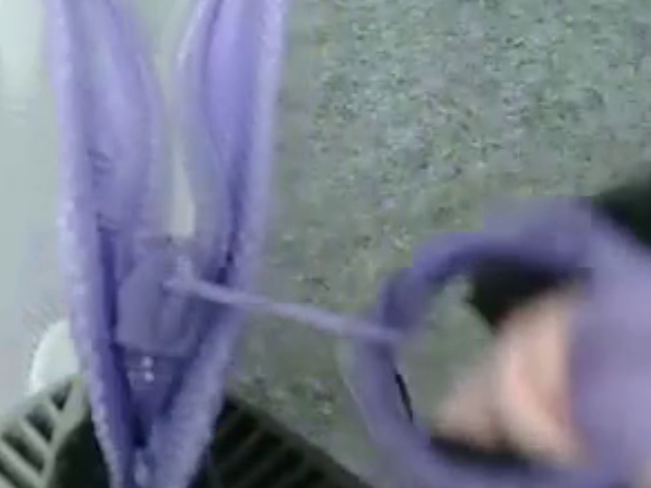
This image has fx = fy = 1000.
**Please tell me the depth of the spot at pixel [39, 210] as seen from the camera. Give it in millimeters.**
353 mm

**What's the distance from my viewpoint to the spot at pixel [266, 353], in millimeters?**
316 mm

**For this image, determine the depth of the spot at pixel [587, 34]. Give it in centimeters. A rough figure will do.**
40 cm

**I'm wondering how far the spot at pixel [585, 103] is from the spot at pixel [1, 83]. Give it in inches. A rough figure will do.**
9 in

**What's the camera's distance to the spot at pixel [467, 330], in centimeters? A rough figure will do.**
32 cm

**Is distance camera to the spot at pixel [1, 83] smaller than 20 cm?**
no

